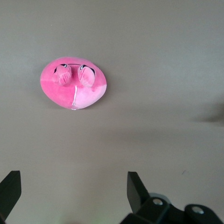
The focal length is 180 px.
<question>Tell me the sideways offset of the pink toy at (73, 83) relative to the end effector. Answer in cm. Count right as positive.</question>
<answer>-2.0</answer>
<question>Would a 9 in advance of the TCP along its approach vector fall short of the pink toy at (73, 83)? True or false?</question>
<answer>true</answer>
